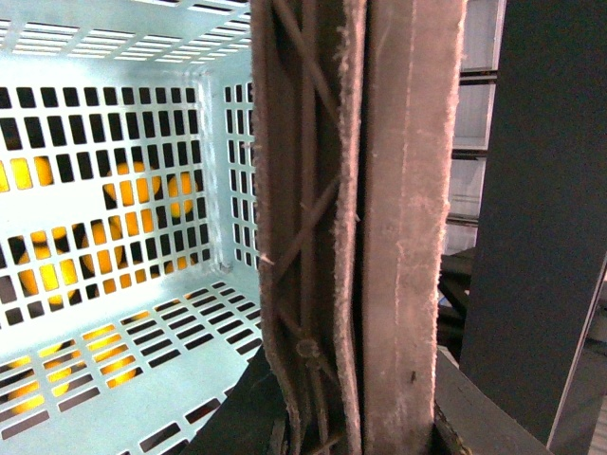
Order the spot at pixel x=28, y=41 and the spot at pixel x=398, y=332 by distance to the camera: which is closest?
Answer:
the spot at pixel x=398, y=332
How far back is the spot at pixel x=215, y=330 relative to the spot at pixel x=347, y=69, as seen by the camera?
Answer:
10.2 inches
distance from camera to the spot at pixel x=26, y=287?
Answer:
11.4 inches
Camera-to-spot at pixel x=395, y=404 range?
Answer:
2.8 inches
